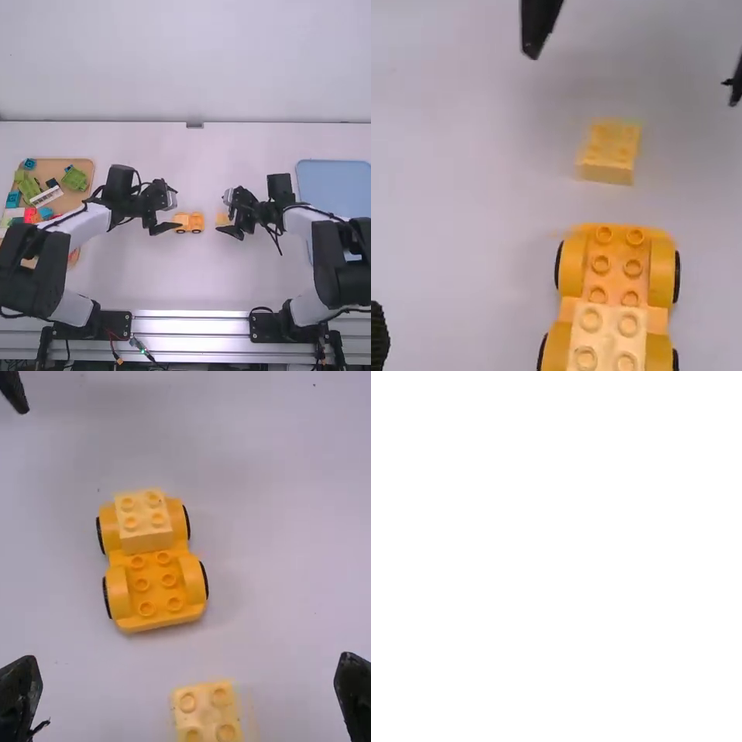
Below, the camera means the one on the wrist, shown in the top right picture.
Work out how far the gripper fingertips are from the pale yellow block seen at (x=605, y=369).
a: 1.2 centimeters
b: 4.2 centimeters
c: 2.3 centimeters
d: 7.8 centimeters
d
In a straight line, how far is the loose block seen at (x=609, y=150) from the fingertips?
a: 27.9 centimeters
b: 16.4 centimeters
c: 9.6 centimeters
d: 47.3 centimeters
b
